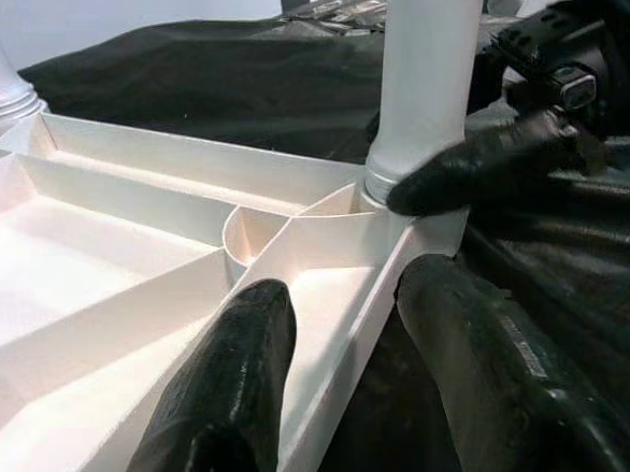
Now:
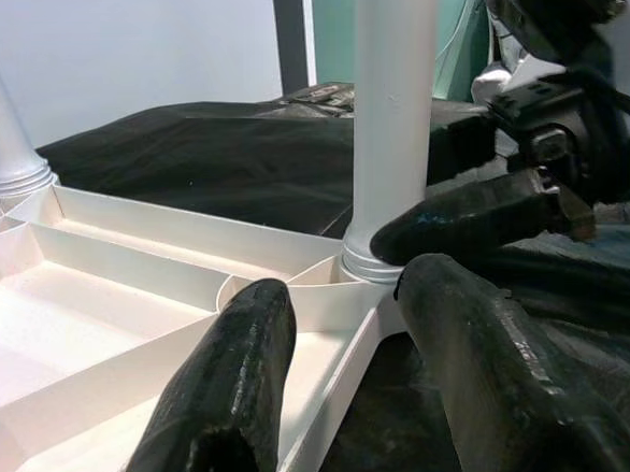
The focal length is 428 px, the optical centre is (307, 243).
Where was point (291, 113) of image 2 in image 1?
[292, 31]
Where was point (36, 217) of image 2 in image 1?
[25, 148]
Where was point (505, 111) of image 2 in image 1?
moved
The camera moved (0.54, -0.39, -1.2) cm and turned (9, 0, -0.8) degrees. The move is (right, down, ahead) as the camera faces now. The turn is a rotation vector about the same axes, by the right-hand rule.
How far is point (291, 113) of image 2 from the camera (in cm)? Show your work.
Same point in image 1: (292, 31)
Lens distortion: small
With the camera's turn undone = (292, 31) rotated by (-9, 0, 0.8) degrees = (295, 109)
Shift in x = 295 − 291 = 4 px, too small to triangulate
Depth ≈ 50.3 cm
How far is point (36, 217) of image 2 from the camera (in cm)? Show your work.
Same point in image 1: (25, 148)
Lens distortion: small
With the camera's turn undone = (25, 148) rotated by (-9, 0, 0.8) degrees = (32, 213)
Shift in x = 32 − 36 = -4 px, too small to triangulate
Depth ≈ 31.2 cm
